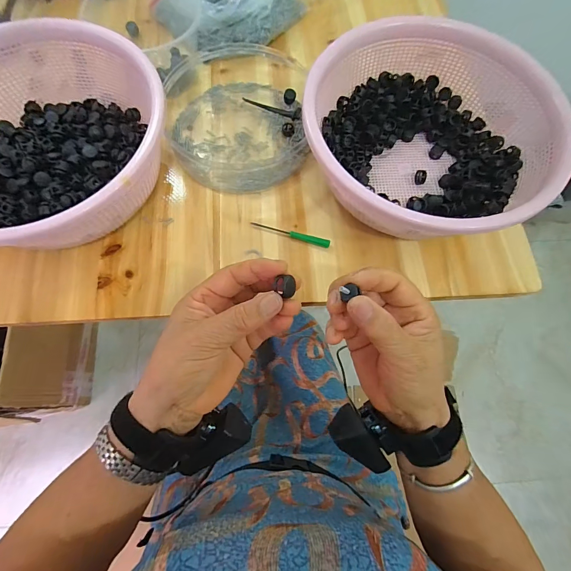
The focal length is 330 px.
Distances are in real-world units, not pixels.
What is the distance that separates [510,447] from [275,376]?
0.992m

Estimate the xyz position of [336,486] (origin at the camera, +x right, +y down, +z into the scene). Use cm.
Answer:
(5.9, 23.2, 37.6)

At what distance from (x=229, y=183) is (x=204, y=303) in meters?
0.229

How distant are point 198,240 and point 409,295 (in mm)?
262

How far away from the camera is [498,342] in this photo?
46.05 inches

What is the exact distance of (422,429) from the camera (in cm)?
24.9

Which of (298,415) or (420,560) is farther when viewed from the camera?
(298,415)

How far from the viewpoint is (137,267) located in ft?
1.271

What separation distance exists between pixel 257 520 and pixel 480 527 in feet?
0.589

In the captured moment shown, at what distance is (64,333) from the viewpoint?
88.4cm

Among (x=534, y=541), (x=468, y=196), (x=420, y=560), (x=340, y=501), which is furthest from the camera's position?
(x=534, y=541)

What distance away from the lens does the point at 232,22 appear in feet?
1.542

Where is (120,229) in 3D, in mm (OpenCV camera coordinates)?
(-205, -69, 403)

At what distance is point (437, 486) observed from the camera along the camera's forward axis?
0.264m

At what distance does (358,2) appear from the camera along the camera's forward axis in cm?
56.0

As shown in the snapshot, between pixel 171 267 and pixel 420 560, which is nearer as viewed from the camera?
pixel 420 560

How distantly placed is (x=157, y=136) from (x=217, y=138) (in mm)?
136

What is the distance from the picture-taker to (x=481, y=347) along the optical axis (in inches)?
45.73

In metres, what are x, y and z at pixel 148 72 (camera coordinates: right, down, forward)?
(-0.147, -0.229, 0.351)

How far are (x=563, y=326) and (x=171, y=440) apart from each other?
1.455 meters

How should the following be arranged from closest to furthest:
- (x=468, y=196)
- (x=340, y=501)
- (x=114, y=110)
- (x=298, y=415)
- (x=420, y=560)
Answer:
(x=420, y=560), (x=340, y=501), (x=468, y=196), (x=114, y=110), (x=298, y=415)

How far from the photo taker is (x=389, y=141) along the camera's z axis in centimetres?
43.6

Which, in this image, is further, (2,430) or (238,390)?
(2,430)
